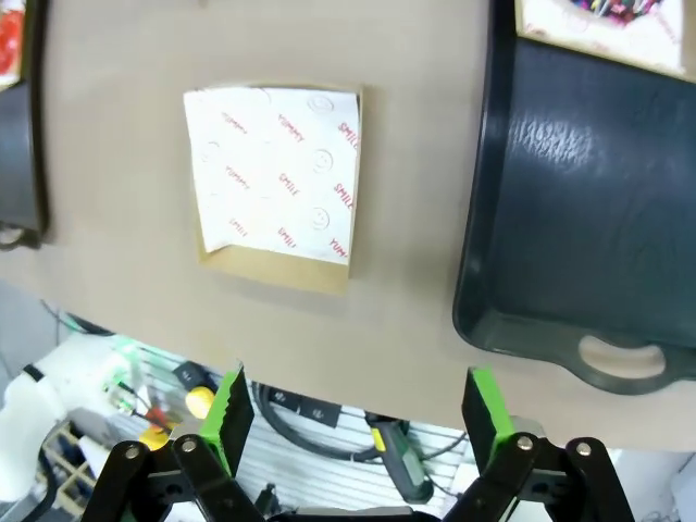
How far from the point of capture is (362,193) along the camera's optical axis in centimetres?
27.4

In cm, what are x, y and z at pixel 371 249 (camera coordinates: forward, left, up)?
(28.8, -1.3, 1.5)

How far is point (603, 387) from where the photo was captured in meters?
0.237

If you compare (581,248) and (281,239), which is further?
(281,239)

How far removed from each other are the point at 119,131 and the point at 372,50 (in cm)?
25.2

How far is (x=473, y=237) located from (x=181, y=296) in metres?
0.278

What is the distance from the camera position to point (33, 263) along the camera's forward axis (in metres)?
0.447

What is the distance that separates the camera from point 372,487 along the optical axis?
0.597m

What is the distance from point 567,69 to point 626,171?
77 millimetres

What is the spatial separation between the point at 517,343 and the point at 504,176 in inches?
4.52

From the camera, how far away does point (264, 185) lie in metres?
0.290

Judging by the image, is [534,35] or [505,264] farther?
[505,264]

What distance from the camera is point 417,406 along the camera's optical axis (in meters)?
0.330

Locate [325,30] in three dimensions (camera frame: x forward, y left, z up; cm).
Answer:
(23.8, 1.9, 16.5)

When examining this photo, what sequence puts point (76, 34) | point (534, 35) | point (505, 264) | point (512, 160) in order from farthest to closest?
point (76, 34) > point (505, 264) > point (512, 160) > point (534, 35)

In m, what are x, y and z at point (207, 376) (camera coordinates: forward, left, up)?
(0.604, 0.240, -0.176)

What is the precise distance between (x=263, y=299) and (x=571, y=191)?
25.6 cm

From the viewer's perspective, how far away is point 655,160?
0.658 feet

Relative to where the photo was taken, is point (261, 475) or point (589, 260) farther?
point (261, 475)

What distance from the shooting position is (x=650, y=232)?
0.218 m

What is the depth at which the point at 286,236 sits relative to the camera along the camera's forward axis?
301 millimetres

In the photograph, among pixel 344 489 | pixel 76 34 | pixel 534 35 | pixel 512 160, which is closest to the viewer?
pixel 534 35

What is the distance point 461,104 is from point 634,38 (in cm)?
12.3
